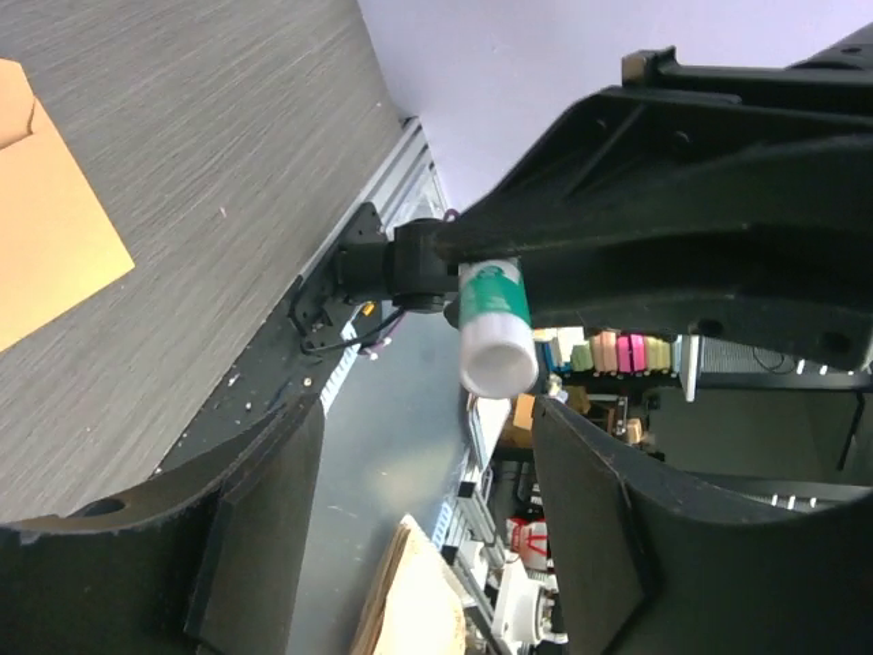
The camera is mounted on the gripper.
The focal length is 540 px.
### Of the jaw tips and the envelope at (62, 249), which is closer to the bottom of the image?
The jaw tips.

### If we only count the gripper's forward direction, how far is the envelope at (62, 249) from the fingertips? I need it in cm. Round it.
16 cm.

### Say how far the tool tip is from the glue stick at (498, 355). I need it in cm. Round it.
3 cm.

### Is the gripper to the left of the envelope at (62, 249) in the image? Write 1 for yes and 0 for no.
0

